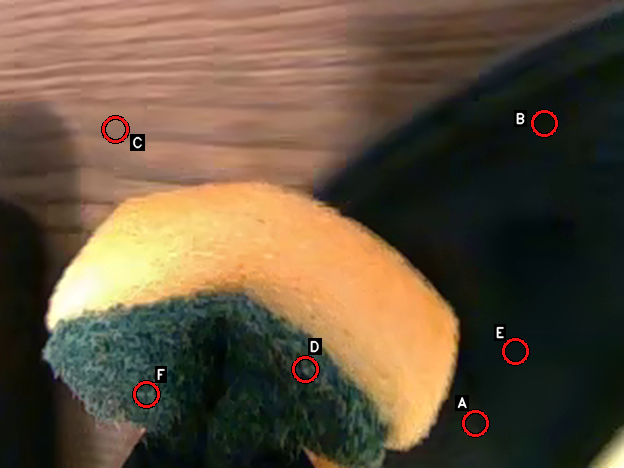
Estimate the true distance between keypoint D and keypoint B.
4.1 inches
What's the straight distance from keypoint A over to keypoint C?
5.2 inches
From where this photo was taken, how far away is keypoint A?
6.6 inches
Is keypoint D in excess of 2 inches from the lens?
yep
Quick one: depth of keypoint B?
6.4 inches
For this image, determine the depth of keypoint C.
8.0 inches
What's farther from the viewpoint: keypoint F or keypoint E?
keypoint E
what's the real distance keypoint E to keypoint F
4.1 inches
